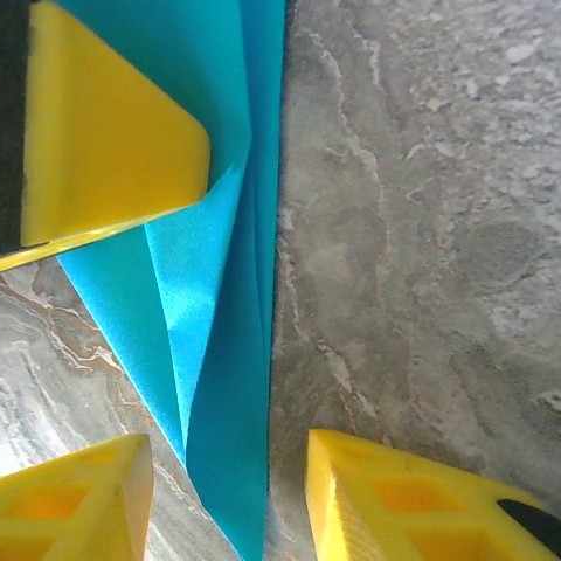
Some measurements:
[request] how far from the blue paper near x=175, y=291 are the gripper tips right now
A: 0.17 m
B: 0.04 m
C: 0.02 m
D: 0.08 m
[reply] B: 0.04 m
